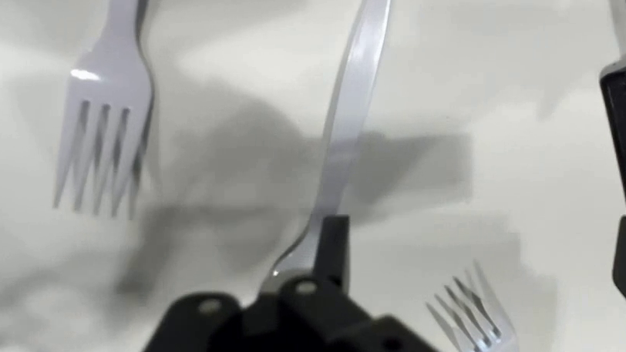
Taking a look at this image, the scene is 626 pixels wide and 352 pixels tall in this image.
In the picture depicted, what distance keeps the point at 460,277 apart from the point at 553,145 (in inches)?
2.83

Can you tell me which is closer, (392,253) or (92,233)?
(92,233)

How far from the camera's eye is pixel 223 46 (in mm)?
204

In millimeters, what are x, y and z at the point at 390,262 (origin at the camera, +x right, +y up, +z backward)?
(32, -36, -233)

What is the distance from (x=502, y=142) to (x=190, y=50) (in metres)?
0.13

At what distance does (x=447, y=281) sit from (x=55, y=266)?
151mm

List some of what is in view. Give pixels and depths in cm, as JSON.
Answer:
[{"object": "pale fork", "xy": [357, 85], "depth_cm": 21.7}]

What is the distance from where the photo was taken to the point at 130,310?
212 millimetres

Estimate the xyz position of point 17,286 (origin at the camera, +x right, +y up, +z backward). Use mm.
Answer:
(-98, -37, -202)

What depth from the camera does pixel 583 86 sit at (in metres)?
0.24

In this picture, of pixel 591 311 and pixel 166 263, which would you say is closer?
pixel 166 263

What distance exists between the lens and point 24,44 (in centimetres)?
19.0

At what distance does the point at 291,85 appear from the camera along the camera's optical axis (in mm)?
211

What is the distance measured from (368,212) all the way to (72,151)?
10.8 cm

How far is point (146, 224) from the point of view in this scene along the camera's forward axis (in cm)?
20.8

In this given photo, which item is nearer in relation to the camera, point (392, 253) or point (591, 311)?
point (392, 253)

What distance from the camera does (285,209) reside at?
8.62 inches

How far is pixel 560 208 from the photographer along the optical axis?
24.8 centimetres
